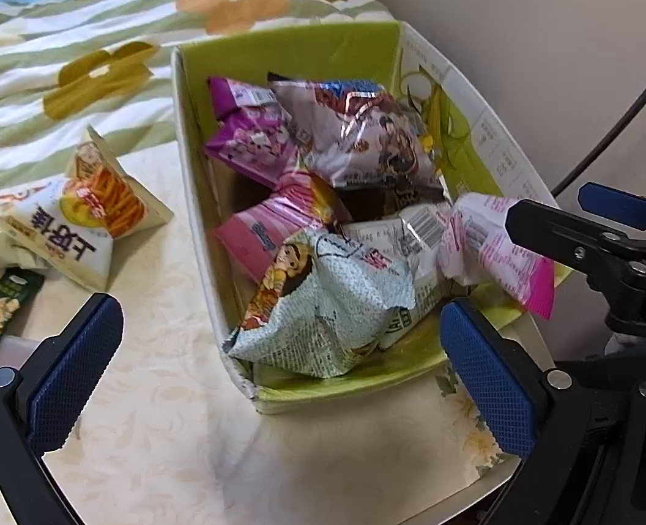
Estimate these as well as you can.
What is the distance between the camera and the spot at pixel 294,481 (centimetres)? 26.1 cm.
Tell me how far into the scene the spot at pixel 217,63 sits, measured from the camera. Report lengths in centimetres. 31.2 cm.
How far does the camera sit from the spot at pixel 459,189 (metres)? 0.343 m.
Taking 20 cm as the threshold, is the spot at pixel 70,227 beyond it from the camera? Yes.
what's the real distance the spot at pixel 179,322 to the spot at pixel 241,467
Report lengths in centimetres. 13.7 cm.
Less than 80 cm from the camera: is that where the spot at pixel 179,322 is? Yes.
